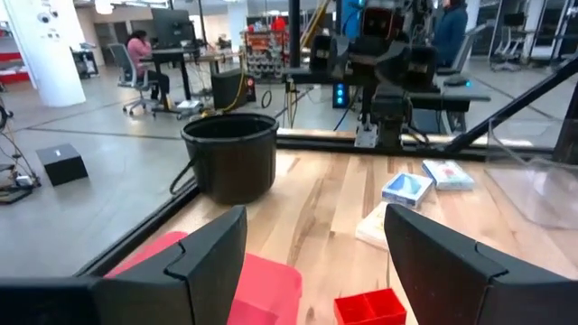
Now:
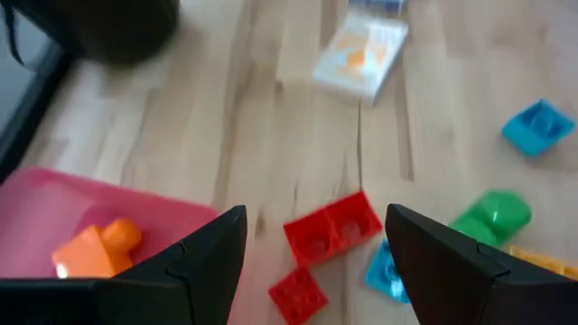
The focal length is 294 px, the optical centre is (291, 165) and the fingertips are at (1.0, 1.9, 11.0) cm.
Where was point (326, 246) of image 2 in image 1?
[365, 317]
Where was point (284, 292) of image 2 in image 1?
out of view
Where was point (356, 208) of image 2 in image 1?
[386, 302]
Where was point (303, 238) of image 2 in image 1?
[348, 311]
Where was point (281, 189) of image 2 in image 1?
[329, 293]
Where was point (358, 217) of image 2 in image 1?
[388, 305]
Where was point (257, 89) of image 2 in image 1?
[317, 233]
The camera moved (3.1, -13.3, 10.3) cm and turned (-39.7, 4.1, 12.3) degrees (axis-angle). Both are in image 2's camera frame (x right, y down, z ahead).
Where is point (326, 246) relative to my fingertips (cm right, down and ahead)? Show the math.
Match in image 1: (365, 317)
Lens distortion: small
Corrected for the turn = (365, 317) rotated by (39.7, -4.1, -12.3) degrees = (344, 86)
Shift in y = 86 - 246 = -160 px
Pixels from centre = 86 - 165 = -79 px
Depth = (focal length * move down - pixels from centre * move ahead) / shift = (294 * (-13.3) - (-79) * 10.3) / (-160) = (-3910.2 - (-813.7)) / (-160) = -3096.5 / (-160) = 19.4 cm
Right of the camera = (x - centre x) * depth / focal length = (326 - 291) * 19.4 / 294 = 2.3 cm
Down from the camera = (y - centre y) * depth / focal length = (246 - 165) * 19.4 / 294 = 5.3 cm
Offset = (right, down, depth) - fingertips = (2.3, 5.3, 19.4) - (1.0, 1.9, 11.0) = (1.3, 3.4, 8.4) cm
If I closed now, would that point be between the fingertips? no
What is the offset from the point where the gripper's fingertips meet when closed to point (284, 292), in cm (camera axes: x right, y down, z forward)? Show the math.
Match in image 1: out of view, so can't triangulate
Depth by eye: about 20.1 cm
Right of the camera = (x - centre x) * depth / focal length = (284 - 291) * 20.1 / 294 = -0.5 cm
Down from the camera = (y - centre y) * depth / focal length = (292 - 165) * 20.1 / 294 = 8.7 cm
Offset = (right, down, depth) - fingertips = (-0.5, 8.7, 20.1) - (1.0, 1.9, 11.0) = (-1.5, 6.8, 9.1) cm
If I closed now, would that point be between the fingertips? no
